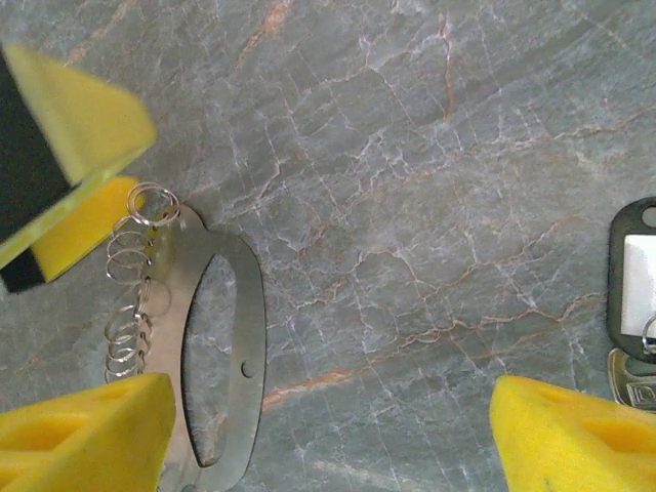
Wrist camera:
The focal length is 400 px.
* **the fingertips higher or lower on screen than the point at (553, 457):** higher
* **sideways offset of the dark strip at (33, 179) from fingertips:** 7 cm left
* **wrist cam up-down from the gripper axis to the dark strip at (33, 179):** 4 cm up
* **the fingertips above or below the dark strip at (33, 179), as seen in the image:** below
